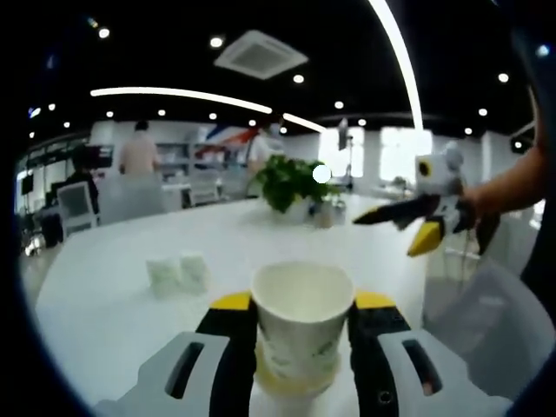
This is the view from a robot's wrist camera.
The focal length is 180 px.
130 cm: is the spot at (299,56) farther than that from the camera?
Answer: Yes.
